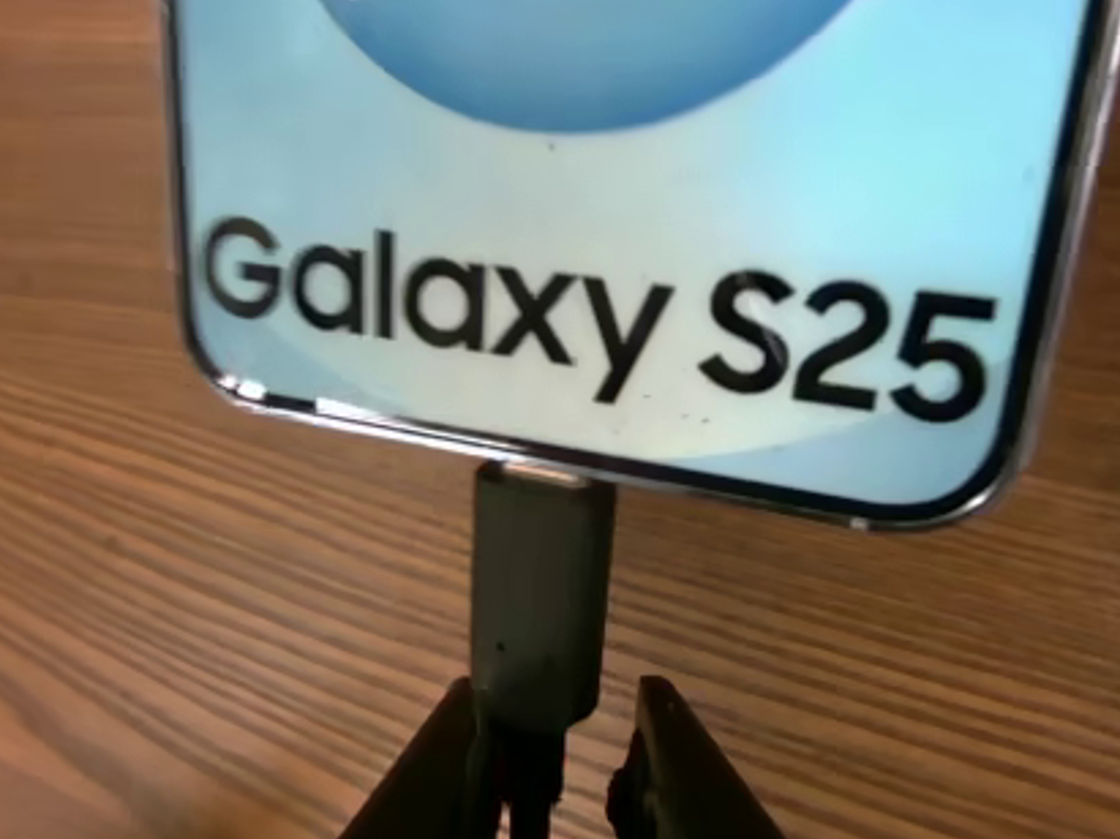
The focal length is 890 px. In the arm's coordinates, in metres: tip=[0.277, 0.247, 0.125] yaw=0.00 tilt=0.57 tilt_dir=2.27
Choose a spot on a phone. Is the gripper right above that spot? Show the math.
Phone: at (639, 162)
Spot straight below the gripper: (564, 717)
Error right in the image ~ 0.018 m
Error up in the image ~ 0.051 m
Image right, in the arm's axes = (cos(yaw), sin(yaw)) = (cos(0.00), sin(0.00)) = (1.000, 0.000)
Image up, in the arm's axes = (-sin(yaw), cos(yaw)) = (0.000, 1.000)
Move = error right * image right + error up * image up = 0.018 * (1.000, 0.000) + 0.051 * (0.000, 1.000) = (0.018, 0.051) m
Target = tip + move = (0.277, 0.247) + (0.018, 0.051) = (0.295, 0.298) m
Distance to move = sqrt(0.018**2 + 0.051**2) = 0.054 m
Lined up (within 0.02 m)? 0.054 >= 0.02, so no
